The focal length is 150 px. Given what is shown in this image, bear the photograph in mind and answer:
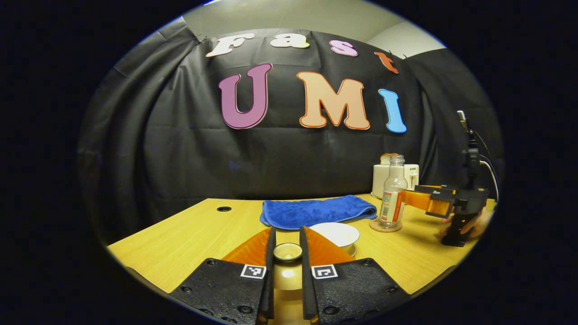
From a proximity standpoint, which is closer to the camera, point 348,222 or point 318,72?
point 348,222

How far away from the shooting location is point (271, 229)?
141 mm

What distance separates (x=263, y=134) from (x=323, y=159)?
27.0cm

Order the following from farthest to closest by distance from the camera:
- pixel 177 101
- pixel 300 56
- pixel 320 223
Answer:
pixel 300 56 → pixel 177 101 → pixel 320 223

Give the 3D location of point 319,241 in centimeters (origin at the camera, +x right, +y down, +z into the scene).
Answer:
(2.9, 7.9, 11.4)

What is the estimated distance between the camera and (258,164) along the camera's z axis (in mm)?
572

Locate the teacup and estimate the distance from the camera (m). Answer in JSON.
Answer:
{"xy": [336, 234], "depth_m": 0.190}

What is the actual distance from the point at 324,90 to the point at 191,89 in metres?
0.651

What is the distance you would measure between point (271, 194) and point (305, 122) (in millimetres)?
367

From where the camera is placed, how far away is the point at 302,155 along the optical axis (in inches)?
22.69

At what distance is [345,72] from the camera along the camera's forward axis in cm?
56.9

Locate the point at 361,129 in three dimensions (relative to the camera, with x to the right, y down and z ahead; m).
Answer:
(0.336, -0.186, 0.579)

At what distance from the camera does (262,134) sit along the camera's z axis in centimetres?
55.9

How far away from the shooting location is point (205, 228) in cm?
27.9

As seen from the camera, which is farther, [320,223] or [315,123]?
[315,123]

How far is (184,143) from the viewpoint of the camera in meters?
0.513

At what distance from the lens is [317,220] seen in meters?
0.322

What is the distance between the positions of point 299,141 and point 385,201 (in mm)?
407

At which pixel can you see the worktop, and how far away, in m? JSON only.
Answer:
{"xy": [181, 239], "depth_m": 0.195}
